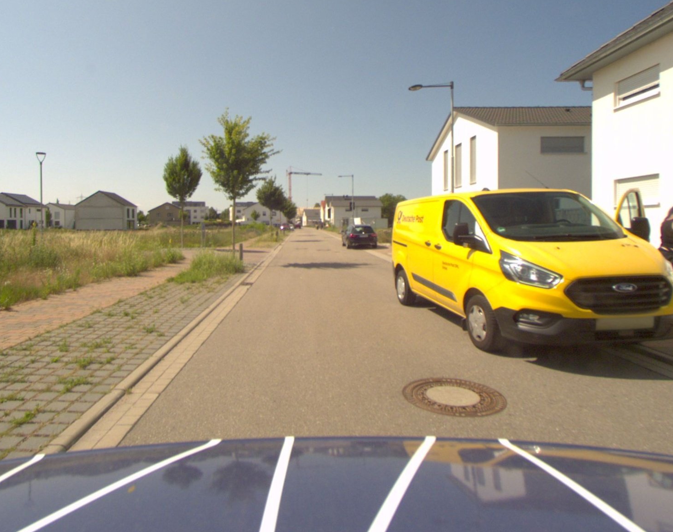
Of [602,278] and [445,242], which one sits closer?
[602,278]

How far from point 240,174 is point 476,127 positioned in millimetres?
11887

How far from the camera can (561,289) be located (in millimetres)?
4363

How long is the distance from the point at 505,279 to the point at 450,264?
1085 millimetres

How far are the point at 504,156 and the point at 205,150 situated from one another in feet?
40.9

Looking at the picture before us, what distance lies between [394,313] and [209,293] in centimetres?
463

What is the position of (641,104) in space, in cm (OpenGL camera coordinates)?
(757, 410, -1109)

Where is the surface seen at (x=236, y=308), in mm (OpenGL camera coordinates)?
(-2107, -867, -8556)

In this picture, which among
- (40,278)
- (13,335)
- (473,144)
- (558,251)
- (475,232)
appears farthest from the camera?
(473,144)

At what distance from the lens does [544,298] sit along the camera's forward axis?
183 inches

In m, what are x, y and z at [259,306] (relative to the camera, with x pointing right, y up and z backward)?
(-1.67, -0.84, -8.80)

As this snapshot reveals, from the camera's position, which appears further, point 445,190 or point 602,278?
point 445,190

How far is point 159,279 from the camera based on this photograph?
12160 mm

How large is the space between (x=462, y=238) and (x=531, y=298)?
3.78 feet

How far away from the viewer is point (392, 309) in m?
8.30

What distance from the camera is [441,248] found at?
618 cm

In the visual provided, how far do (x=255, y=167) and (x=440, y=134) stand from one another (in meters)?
13.1

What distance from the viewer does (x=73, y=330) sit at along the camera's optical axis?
626 centimetres

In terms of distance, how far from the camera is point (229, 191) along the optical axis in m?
15.9

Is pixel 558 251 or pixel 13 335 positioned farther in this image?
pixel 13 335

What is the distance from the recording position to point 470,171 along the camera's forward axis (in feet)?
69.9

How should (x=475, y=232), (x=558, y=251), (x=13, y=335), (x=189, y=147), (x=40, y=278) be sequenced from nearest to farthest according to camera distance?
(x=558, y=251)
(x=475, y=232)
(x=13, y=335)
(x=40, y=278)
(x=189, y=147)

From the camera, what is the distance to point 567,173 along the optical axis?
1854 centimetres
